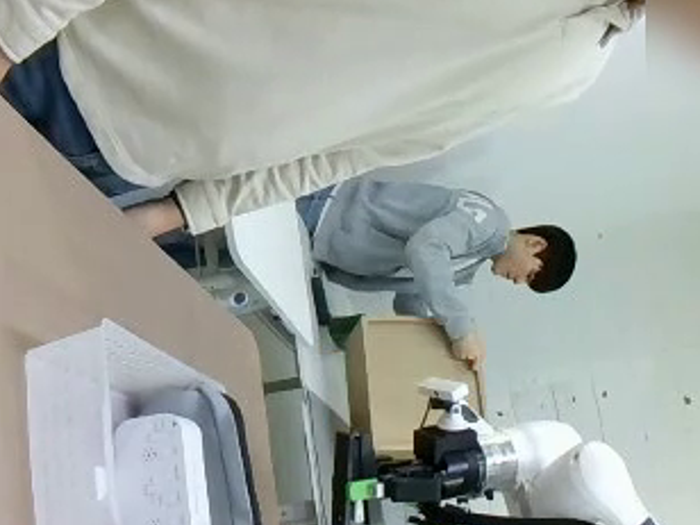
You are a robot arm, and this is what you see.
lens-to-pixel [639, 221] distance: 3.67 meters
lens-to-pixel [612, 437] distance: 3.37 meters
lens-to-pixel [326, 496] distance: 1.97 meters
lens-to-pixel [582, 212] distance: 3.56 meters
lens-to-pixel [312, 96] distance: 0.80 meters
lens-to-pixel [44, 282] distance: 0.65 meters
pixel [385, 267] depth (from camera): 2.48 meters
